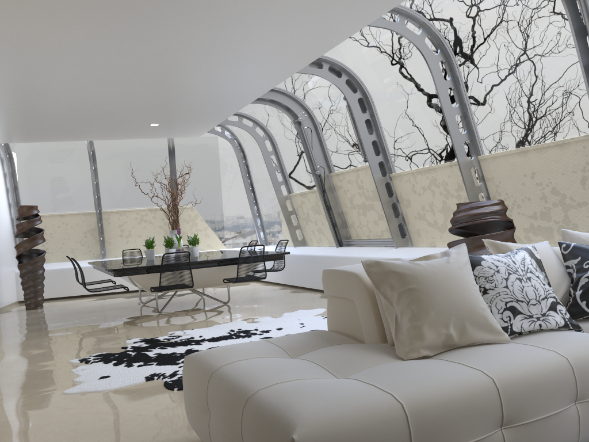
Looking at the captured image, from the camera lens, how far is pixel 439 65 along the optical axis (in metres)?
5.39

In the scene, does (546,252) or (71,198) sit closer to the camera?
(546,252)

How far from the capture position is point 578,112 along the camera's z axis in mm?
4489

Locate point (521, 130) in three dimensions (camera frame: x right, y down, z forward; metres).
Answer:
(2.24, -0.89, 5.03)

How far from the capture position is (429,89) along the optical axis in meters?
5.86

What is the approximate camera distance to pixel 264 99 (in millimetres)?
7839

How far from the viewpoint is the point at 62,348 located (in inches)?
214

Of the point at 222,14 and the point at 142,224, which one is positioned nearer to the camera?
the point at 222,14

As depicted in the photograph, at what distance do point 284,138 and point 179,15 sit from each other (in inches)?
200

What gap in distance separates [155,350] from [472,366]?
11.7 feet

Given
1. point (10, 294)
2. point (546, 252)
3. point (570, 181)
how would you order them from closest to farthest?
point (546, 252) → point (570, 181) → point (10, 294)

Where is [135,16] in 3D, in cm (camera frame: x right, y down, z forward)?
(-128, -165, 411)

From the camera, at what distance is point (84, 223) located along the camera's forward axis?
34.4ft

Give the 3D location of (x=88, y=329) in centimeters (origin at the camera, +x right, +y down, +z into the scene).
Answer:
(-262, 138, 650)

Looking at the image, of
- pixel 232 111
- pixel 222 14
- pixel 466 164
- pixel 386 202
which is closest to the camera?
pixel 222 14

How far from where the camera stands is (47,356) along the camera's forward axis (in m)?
5.11

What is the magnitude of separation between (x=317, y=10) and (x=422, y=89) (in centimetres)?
216

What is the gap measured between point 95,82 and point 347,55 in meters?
3.00

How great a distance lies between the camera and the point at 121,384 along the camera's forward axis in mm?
3909

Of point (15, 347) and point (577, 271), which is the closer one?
point (577, 271)

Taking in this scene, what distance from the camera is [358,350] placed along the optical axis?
2.50 meters

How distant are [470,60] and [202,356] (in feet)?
13.7

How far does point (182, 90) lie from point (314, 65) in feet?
5.62
